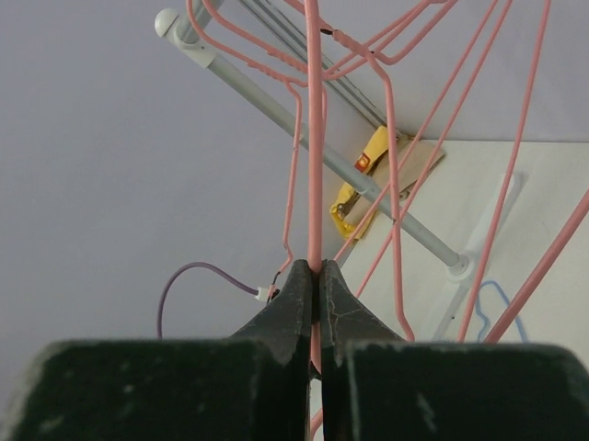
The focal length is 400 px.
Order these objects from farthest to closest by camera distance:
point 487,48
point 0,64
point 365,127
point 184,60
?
point 365,127 > point 184,60 > point 0,64 > point 487,48

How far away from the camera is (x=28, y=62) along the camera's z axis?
0.685 m

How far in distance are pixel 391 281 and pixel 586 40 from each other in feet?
1.593

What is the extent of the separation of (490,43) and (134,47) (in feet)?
1.980

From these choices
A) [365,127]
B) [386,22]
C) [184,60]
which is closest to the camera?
[386,22]

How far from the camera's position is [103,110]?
742 millimetres

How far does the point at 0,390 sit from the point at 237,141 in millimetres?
647

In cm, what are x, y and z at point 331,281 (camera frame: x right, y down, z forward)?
(1.1, 1.8, 11.5)

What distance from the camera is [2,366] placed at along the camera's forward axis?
2.491 ft

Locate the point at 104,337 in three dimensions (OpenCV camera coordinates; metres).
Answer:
(-0.379, 0.235, 0.820)

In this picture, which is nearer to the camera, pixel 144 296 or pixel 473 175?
pixel 473 175

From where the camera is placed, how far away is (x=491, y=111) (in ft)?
2.218

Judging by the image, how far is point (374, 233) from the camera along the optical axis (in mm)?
887

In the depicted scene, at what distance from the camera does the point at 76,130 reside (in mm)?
732

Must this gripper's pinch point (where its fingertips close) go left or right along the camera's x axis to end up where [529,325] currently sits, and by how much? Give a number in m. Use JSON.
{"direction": "right", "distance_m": 0.310}

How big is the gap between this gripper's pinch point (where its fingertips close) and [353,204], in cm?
78.6

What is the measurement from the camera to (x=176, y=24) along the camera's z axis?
15.55 inches

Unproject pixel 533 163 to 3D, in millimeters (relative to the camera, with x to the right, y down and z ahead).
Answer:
(407, -96, 648)

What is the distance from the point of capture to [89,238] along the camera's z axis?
773mm

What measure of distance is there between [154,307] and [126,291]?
6.5 centimetres

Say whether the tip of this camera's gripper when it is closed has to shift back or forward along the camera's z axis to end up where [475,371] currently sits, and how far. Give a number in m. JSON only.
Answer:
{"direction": "back", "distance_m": 0.118}

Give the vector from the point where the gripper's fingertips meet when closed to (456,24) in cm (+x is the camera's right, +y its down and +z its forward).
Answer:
(22.3, -29.7, 40.0)

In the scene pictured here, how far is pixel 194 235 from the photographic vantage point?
0.852 meters

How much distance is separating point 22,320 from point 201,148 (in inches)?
17.96

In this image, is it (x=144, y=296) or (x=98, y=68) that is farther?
(x=144, y=296)

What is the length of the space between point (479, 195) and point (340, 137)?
0.366 metres

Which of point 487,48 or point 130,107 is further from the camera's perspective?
point 130,107
